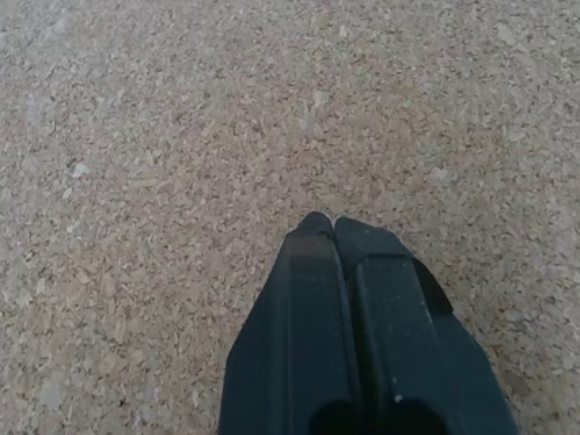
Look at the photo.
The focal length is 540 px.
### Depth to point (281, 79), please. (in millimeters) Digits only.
134

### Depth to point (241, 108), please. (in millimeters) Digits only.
131

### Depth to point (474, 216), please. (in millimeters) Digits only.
104

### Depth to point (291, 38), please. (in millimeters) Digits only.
142

